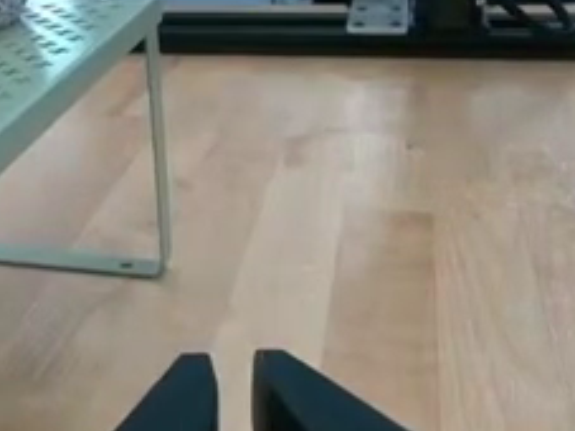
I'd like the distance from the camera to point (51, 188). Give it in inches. 19.5 in
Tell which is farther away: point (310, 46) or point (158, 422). point (310, 46)
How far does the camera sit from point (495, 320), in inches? 15.0 in
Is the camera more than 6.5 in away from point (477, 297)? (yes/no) yes
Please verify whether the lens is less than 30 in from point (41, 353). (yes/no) yes
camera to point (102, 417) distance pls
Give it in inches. 12.3 in
